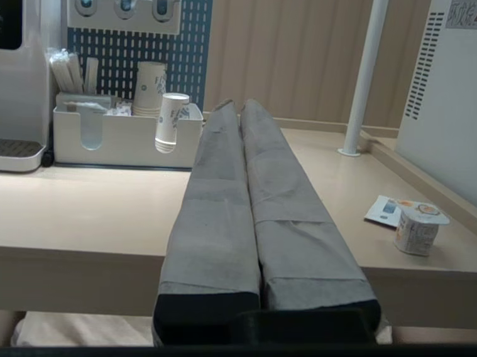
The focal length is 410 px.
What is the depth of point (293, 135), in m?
1.138
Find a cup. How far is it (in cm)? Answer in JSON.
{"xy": [173, 100], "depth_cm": 78.7}
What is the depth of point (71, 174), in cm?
74.1
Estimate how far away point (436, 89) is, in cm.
86.6
